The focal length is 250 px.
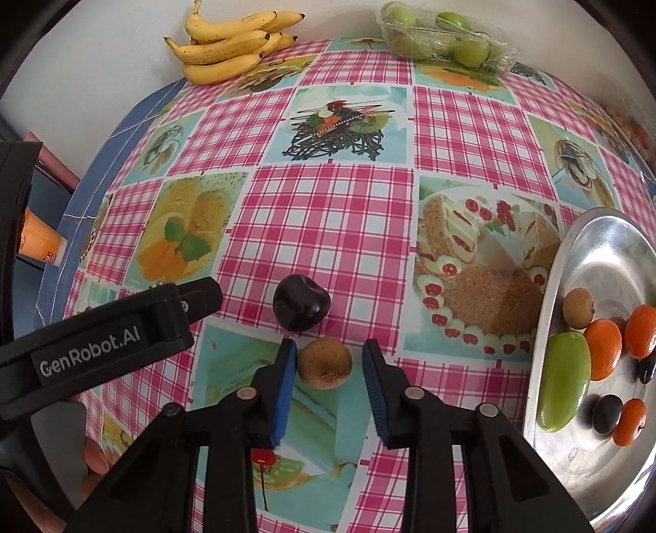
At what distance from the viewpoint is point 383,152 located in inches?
6.43

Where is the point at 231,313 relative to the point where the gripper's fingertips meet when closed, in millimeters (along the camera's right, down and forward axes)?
(-61, -17, 20)

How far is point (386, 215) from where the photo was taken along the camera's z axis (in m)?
0.148

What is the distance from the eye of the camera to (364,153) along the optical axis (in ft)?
0.544

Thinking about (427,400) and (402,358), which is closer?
(427,400)

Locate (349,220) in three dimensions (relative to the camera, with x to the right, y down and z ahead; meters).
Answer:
(0.014, -0.038, 0.152)

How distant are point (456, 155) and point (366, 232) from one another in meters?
0.098

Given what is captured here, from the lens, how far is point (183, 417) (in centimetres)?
5.9

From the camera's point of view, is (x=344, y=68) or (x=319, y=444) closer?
(x=319, y=444)

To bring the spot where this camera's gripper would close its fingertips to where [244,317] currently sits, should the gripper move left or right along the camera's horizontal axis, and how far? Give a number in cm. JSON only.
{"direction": "left", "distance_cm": 5.1}

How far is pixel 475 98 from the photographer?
0.166m

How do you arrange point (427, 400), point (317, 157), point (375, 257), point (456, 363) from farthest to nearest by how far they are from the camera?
1. point (317, 157)
2. point (375, 257)
3. point (456, 363)
4. point (427, 400)

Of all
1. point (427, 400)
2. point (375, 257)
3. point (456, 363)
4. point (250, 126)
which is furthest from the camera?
point (250, 126)

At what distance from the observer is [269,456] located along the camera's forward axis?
11.7 centimetres

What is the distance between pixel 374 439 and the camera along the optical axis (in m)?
0.112

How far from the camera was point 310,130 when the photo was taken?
0.186 meters

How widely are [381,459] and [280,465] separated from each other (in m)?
0.058

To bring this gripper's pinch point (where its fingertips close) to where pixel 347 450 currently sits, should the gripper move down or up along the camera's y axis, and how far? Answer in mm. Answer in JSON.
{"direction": "down", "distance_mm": 53}

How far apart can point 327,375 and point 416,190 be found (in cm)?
12.4

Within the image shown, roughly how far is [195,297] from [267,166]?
127 millimetres

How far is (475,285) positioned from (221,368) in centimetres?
15.9

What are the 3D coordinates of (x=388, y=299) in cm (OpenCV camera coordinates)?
(3.3, 0.9, 13.3)

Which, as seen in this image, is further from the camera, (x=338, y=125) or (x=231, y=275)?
(x=338, y=125)

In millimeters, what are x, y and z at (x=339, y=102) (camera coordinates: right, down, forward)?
(12, -167, 192)

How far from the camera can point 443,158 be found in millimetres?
153

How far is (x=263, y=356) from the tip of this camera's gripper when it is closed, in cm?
3.9

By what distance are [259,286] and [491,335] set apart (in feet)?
0.457
